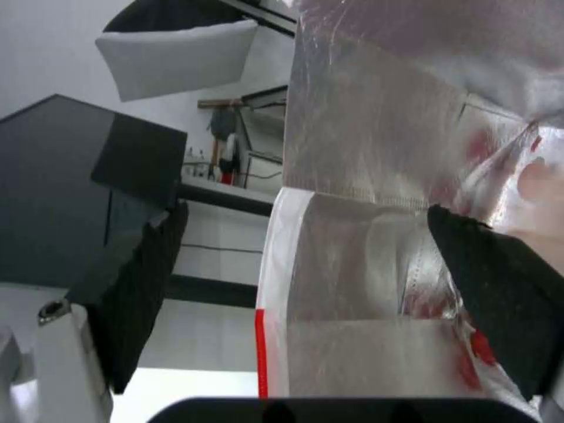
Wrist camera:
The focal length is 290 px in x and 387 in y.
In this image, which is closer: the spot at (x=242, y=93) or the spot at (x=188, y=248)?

spot at (x=188, y=248)

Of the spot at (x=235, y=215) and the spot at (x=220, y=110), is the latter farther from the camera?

Yes.

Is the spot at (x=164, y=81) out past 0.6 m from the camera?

Yes.

